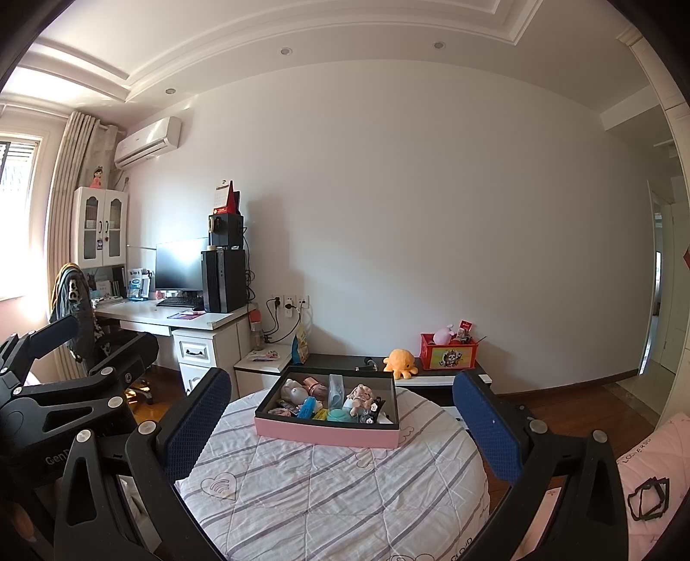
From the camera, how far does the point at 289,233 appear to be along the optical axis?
1.654m

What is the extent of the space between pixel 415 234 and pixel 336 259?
513 millimetres

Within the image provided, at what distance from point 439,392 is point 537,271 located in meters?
1.100

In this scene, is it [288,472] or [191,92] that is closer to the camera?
[288,472]

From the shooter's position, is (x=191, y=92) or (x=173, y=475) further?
(x=191, y=92)

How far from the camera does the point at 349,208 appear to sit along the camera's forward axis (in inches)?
62.60

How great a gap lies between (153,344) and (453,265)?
65.33 inches

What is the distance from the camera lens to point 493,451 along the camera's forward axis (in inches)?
2.93

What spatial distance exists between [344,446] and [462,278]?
1403 mm

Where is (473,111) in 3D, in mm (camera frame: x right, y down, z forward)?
(953, -1318, 1385)

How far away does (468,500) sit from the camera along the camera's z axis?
0.902ft

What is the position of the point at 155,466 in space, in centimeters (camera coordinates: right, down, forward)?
(-5.3, 4.9, 5.0)

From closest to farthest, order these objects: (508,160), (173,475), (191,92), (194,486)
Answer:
(173,475) → (194,486) → (508,160) → (191,92)

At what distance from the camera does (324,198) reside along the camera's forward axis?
1.601 meters

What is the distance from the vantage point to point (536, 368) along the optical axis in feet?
5.091

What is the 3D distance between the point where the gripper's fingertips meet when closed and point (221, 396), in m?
0.060

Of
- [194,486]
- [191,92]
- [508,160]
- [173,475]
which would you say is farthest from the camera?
[191,92]

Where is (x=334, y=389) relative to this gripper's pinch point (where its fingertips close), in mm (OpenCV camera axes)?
(-15, 174, 446)

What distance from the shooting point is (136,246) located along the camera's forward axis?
1853 mm

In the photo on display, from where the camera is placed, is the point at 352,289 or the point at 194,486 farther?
the point at 352,289

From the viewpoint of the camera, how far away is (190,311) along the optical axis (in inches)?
57.25

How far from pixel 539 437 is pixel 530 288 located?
74.94 inches

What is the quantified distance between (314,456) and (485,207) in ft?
5.547

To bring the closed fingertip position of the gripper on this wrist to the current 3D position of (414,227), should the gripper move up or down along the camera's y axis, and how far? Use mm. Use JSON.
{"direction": "up", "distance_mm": 455}

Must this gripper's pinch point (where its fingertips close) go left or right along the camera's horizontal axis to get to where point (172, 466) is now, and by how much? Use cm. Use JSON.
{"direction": "left", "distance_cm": 5.7}

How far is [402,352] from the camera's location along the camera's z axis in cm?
140.4

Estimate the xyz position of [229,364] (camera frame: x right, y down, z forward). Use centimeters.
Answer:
(-62.5, 38.5, 137.6)
